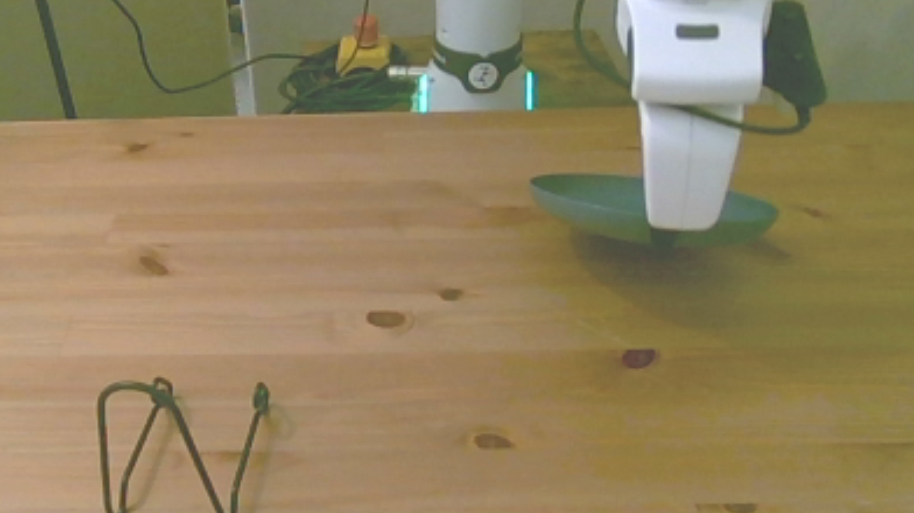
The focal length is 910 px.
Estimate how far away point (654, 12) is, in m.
0.493
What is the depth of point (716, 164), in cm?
48.2
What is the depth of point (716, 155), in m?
0.480
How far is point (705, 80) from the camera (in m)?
0.465
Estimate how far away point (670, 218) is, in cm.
50.8
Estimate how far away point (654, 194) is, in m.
0.502
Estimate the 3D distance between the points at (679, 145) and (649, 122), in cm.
2.0
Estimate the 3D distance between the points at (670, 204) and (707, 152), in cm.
3.7
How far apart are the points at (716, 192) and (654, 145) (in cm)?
4.3
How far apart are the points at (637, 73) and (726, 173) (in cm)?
7.2
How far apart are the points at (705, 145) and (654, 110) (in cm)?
3.2
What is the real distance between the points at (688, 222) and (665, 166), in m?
0.040
